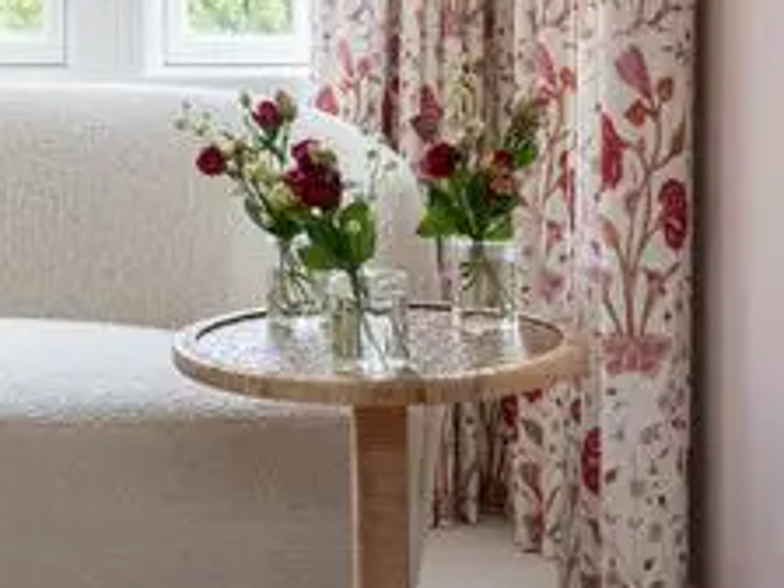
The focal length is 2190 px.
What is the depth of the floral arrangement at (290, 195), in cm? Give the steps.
Edges: (219, 109), (358, 292)
True size ~ 30.3 cm
Size in pixels = sqrt((358 - 219)**2 + (292 - 109)**2) = 230 px
Depth = focal length * true size / size in pixels = 2190 * 30.3 / 230 = 288.5 cm
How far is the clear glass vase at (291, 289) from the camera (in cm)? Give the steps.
Edges: (291, 244), (291, 335)
True size ~ 12.7 cm
Size in pixels = 335 - 244 = 91 px
Depth = focal length * true size / size in pixels = 2190 * 12.7 / 91 = 305.6 cm
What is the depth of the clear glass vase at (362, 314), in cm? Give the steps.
Edges: (375, 269), (375, 373)
True size ~ 13.9 cm
Size in pixels = 373 - 269 = 104 px
Depth = focal length * true size / size in pixels = 2190 * 13.9 / 104 = 292.7 cm
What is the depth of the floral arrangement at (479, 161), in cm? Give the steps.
Edges: (505, 103), (504, 240)
True size ~ 19.4 cm
Size in pixels = sqrt((505 - 504)**2 + (240 - 103)**2) = 137 px
Depth = focal length * true size / size in pixels = 2190 * 19.4 / 137 = 310.1 cm
